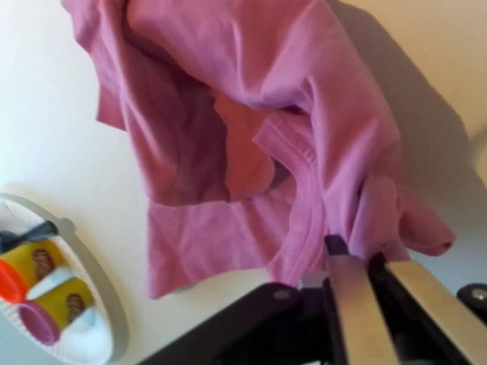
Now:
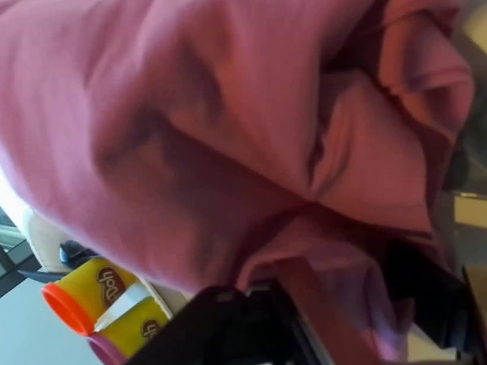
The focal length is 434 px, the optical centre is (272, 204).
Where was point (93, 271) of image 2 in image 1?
[29, 251]
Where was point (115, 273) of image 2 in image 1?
[48, 254]
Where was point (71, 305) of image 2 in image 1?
[11, 274]
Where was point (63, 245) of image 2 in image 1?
out of view
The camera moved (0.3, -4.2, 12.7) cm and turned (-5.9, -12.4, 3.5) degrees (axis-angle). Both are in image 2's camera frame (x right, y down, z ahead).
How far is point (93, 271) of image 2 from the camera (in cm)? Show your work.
Same point in image 1: (29, 251)
Lens distortion: small
With the camera's turn undone = (29, 251) rotated by (5.9, 12.4, -3.5) degrees = (143, 214)
Shift in y = 214 − 271 = -57 px
Pixels from centre = 214 − 204 = 10 px
Depth = (focal length × move down − pixels from centre × move ahead) ÷ shift = (434 × (-4.2) − 10 × 12.7) ÷ (-57) = (-1822.8 − 127) ÷ (-57) = -1949.8 ÷ (-57) = 34.2 cm
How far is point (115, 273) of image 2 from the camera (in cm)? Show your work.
Same point in image 1: (48, 254)
Lens distortion: small
With the camera's turn undone = (48, 254) rotated by (5.9, 12.4, -3.5) degrees = (159, 216)
Shift in y = 216 − 273 = -57 px
Pixels from centre = 216 − 204 = 12 px
Depth = (focal length × move down − pixels from centre × move ahead) ÷ shift = (434 × (-4.2) − 12 × 12.7) ÷ (-57) = (-1822.8 − 152.4) ÷ (-57) = -1975.2 ÷ (-57) = 34.7 cm
